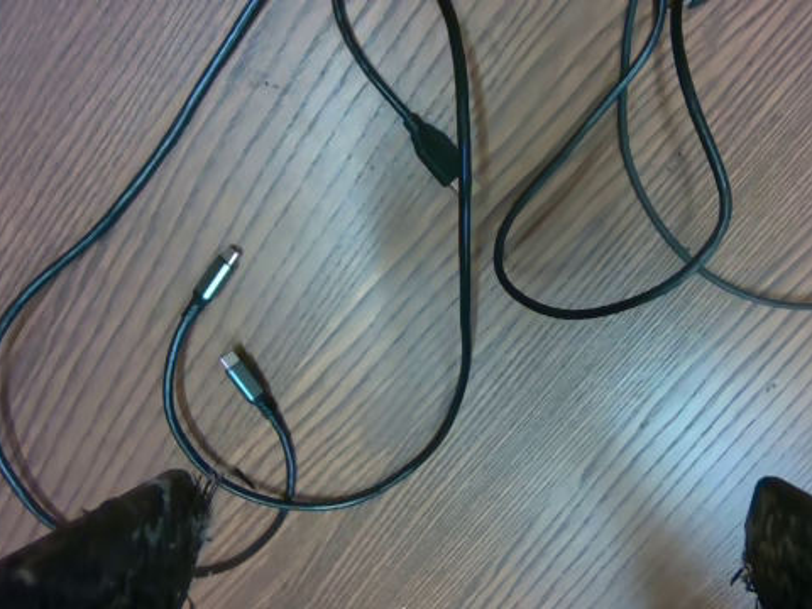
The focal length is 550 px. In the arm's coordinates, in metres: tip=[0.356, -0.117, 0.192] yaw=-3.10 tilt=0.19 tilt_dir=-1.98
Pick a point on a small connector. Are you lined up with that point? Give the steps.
Small connector: at (220, 269)
Where the gripper would land: (454, 270)
Offset right in the image ~ -0.117 m
Offset up in the image ~ 0.003 m
Image right, in the arm's axes = (cos(yaw), sin(yaw)) = (cos(-3.10), sin(-3.10)) = (-0.999, -0.042)
Image up, in the arm's axes = (-sin(yaw), cos(yaw)) = (0.042, -0.999)
Move = offset right * image right + offset up * image up = -0.117 * (-0.999, -0.042) + 0.003 * (0.042, -0.999) = (0.117, 0.002) m
Target = tip + move = (0.356, -0.117) + (0.117, 0.002) = (0.473, -0.115) m
Length of the move = sqrt(0.117**2 + 0.002**2) = 0.117 m
Lined up (within 0.02 m)? 0.117 >= 0.02, so no
